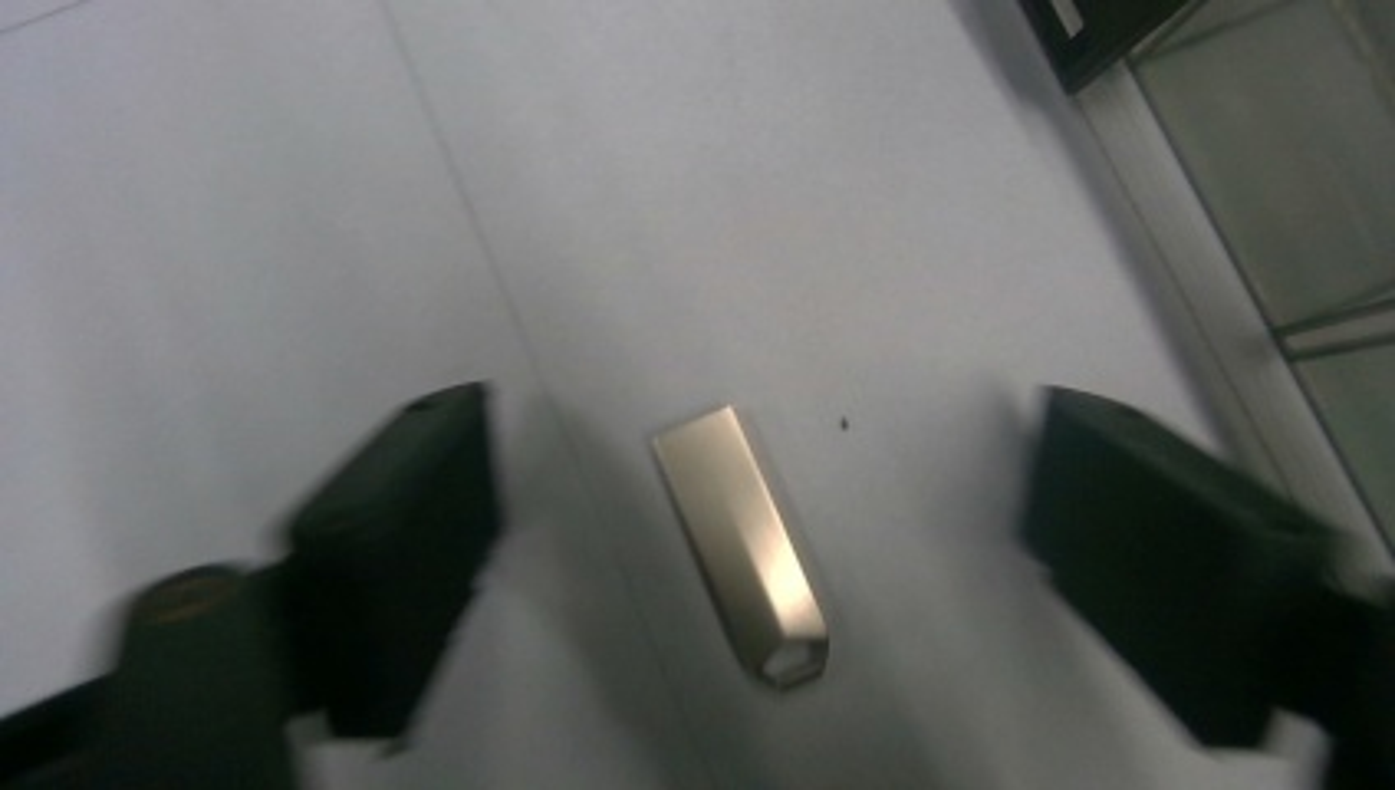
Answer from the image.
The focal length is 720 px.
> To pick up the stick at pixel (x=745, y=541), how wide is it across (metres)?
0.013 metres
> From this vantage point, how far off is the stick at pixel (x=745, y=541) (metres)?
0.100 metres
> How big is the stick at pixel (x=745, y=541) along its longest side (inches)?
1.5 inches
